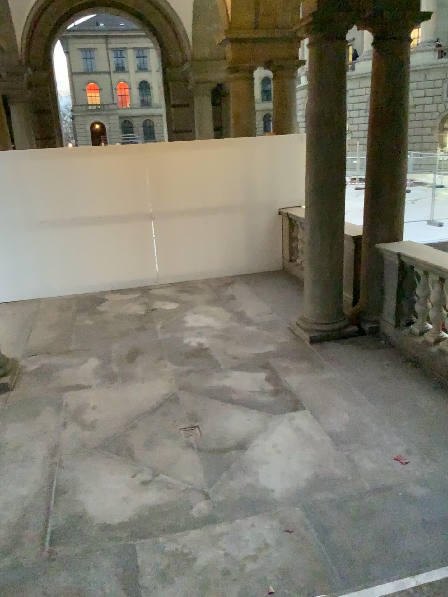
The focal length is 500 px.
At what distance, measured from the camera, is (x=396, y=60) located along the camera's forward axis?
473 cm

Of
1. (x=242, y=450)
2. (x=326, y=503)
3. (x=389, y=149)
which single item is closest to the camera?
(x=326, y=503)

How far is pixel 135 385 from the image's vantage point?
461 centimetres

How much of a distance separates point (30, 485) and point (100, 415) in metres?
0.89

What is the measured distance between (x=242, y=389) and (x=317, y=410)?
2.41 ft

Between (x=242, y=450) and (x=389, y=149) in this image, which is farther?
(x=389, y=149)

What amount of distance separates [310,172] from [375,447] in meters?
2.72

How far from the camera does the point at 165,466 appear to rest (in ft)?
11.3

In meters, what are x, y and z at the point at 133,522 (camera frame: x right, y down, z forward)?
(-0.53, 1.37, 2.94)

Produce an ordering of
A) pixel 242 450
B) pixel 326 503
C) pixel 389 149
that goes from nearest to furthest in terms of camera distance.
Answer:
pixel 326 503, pixel 242 450, pixel 389 149

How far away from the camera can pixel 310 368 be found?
4715mm

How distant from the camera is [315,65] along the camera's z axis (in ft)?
15.4

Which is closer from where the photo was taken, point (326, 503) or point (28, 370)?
point (326, 503)

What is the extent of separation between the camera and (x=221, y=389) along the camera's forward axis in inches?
175

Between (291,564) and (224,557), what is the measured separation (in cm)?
36

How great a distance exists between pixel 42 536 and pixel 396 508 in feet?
6.83

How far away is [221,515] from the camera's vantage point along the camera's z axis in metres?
2.95

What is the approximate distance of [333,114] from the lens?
4.75 m

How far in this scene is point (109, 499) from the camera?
3.14m

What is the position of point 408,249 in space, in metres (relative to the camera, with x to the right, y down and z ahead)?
(1.81, -0.41, 4.83)

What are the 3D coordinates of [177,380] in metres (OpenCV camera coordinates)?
(-0.43, 0.83, 4.68)

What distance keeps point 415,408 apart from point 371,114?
287cm
